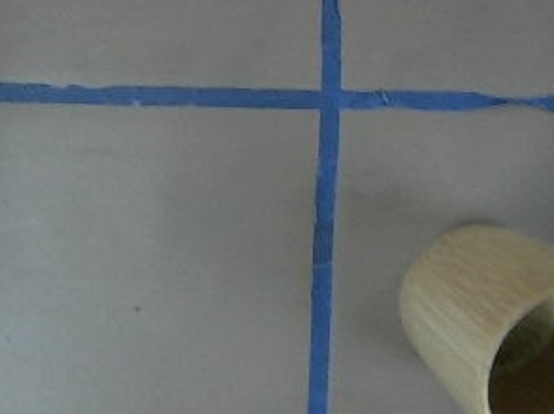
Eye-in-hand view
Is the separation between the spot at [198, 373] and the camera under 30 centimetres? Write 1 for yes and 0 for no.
0
